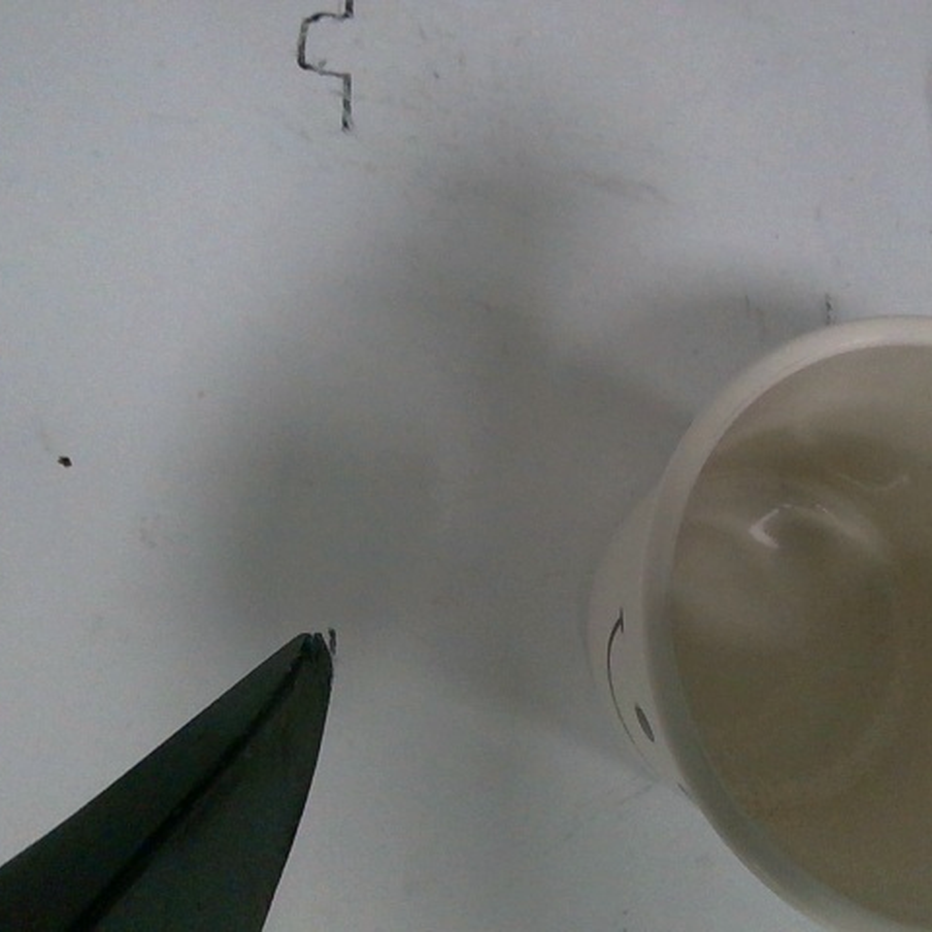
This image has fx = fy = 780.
**What is the current distance between the fingertips and the mug @ column 853, row 564? Use a full sentence.**
From the fingertips, the distance to the mug @ column 853, row 564 comes to 11.8 centimeters.

